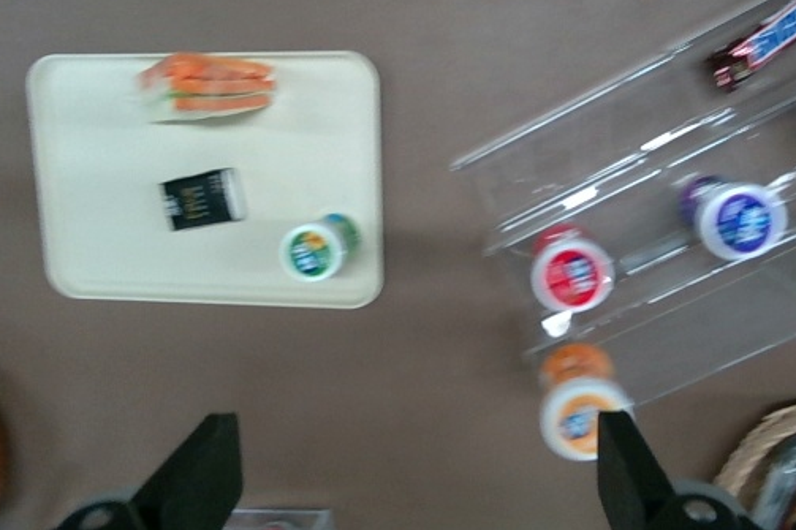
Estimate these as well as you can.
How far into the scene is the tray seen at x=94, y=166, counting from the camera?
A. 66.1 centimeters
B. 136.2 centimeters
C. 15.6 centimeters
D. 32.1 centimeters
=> A. 66.1 centimeters
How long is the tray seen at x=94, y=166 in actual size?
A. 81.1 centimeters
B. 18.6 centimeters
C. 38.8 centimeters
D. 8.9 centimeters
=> C. 38.8 centimeters
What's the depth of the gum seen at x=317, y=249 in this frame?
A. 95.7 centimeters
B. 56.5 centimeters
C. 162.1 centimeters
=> B. 56.5 centimeters
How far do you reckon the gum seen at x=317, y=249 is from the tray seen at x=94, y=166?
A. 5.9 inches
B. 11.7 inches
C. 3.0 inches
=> B. 11.7 inches
